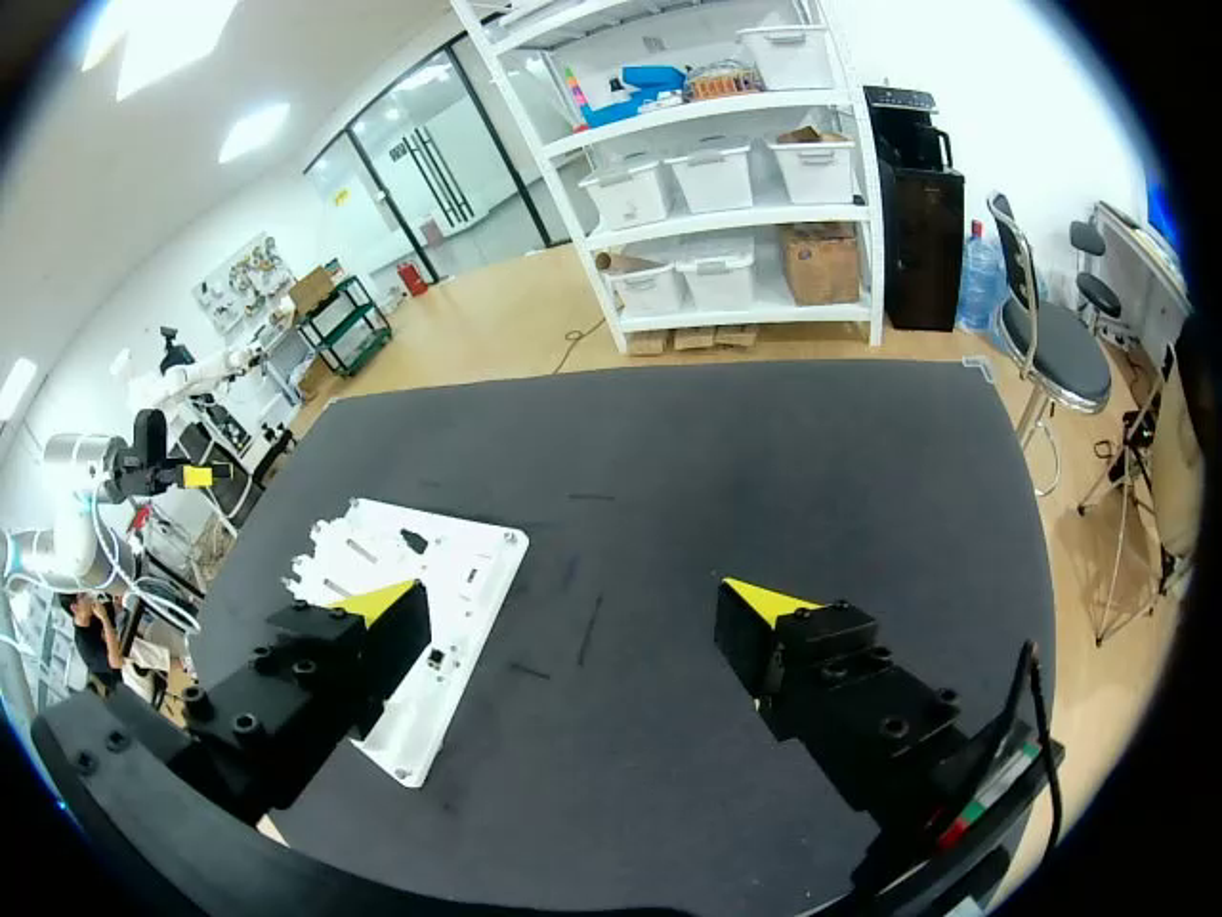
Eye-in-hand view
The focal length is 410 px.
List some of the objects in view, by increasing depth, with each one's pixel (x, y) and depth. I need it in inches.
1. white plastic panel: [466, 568], 13.9 in
2. white storage bin: [820, 172], 34.5 in
3. white storage bin: [715, 174], 40.8 in
4. white metal shelf: [772, 205], 41.3 in
5. cardboard box: [820, 260], 44.1 in
6. white storage bin: [631, 191], 46.8 in
7. white storage bin: [718, 274], 51.4 in
8. cardboard box: [741, 335], 56.5 in
9. white storage bin: [644, 291], 57.6 in
10. cardboard box: [701, 337], 59.6 in
11. cardboard box: [646, 342], 64.1 in
12. cardboard box: [317, 283], 98.6 in
13. cardboard box: [316, 375], 117.3 in
14. red fire extinguisher: [407, 272], 126.1 in

